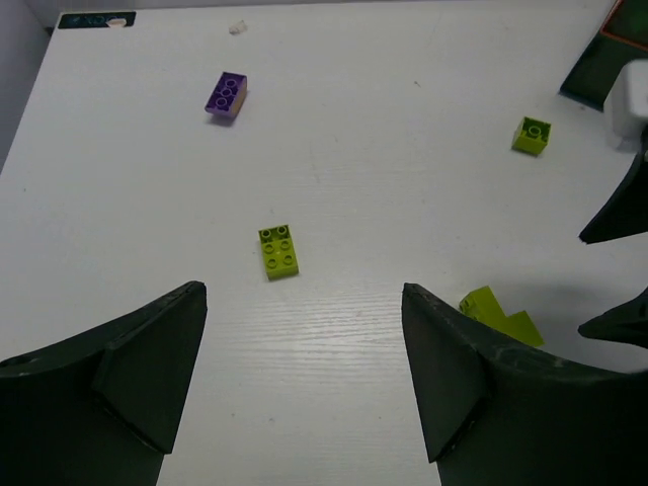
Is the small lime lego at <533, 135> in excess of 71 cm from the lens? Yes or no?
no

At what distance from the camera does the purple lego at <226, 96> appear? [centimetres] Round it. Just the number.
48

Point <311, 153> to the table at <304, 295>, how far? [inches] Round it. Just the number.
7

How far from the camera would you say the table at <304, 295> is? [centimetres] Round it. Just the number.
39

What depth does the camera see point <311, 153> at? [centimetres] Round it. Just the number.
47

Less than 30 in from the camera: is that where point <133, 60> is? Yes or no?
yes

